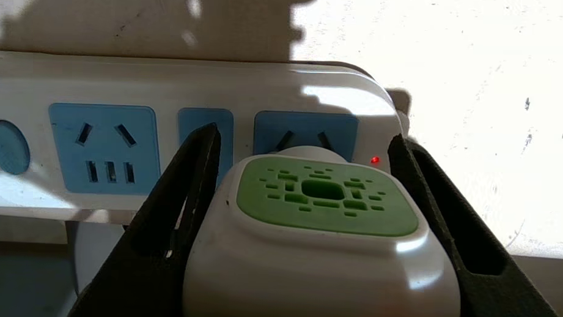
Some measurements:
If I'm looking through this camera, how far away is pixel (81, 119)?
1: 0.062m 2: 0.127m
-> 2
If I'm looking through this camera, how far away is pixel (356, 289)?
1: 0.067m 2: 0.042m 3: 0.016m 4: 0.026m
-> 1
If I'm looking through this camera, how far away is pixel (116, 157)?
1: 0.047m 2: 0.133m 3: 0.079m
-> 2
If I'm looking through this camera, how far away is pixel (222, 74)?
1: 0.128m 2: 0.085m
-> 1
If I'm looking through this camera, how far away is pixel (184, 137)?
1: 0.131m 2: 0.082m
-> 1
